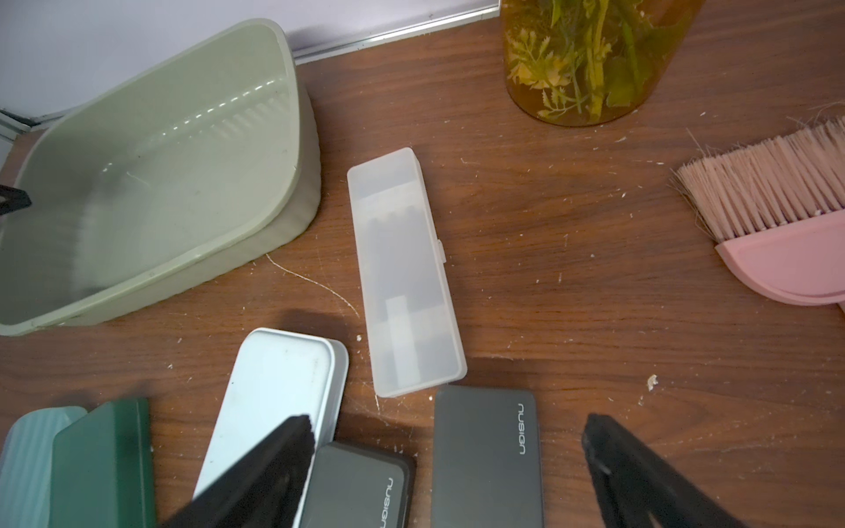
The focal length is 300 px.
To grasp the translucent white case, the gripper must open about 0.072 metres.
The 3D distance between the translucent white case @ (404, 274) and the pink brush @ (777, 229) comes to 0.266 metres.
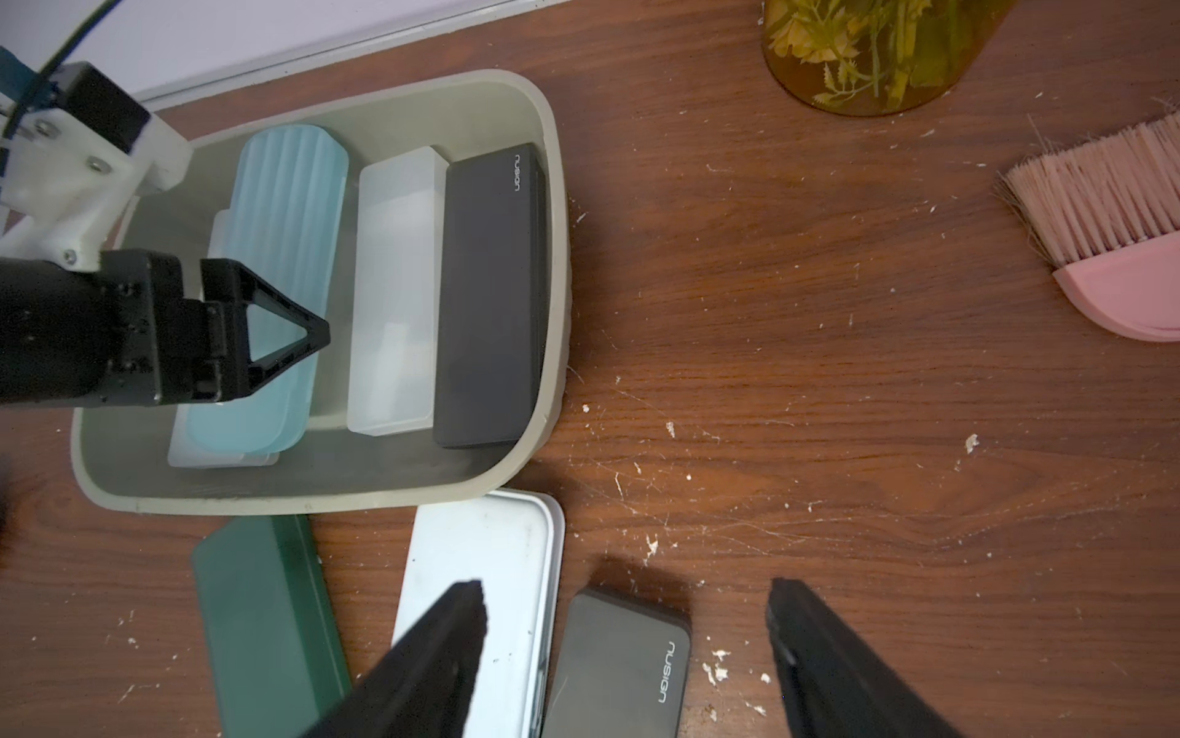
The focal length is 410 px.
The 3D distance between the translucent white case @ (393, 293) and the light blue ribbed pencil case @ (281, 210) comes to 0.094 metres.
